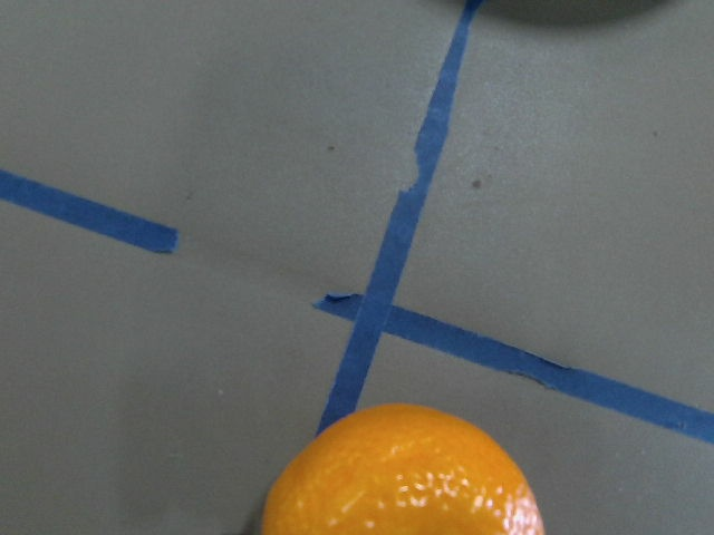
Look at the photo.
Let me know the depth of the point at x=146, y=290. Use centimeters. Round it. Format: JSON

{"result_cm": 17}

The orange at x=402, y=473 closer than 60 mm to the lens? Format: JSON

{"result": false}

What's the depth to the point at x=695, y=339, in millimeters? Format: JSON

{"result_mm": 182}

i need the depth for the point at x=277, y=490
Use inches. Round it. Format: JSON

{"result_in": 5}

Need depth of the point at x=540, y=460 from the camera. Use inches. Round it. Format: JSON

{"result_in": 7}

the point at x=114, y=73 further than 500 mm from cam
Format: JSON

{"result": false}

